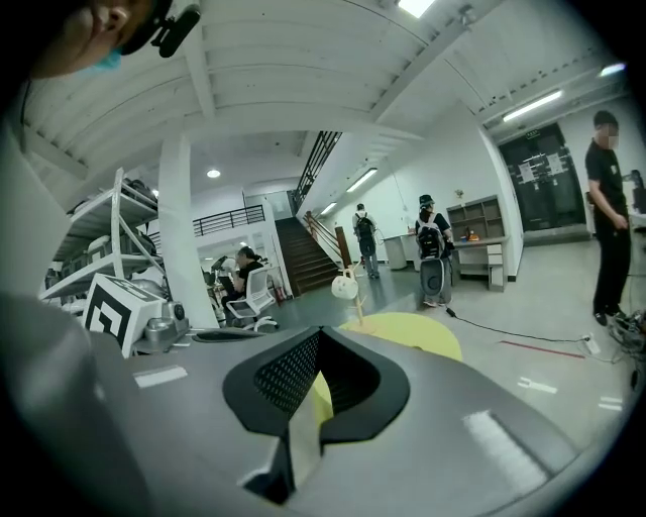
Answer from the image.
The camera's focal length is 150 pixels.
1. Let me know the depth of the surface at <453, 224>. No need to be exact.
Approx. 206 centimeters.
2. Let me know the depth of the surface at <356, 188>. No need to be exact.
Approx. 432 centimeters.
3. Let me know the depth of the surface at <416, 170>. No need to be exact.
Approx. 245 centimeters.
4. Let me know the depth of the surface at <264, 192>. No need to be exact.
Approx. 725 centimeters.
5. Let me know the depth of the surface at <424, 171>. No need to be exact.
Approx. 230 centimeters.
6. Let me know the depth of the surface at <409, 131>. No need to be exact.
Approx. 190 centimeters.
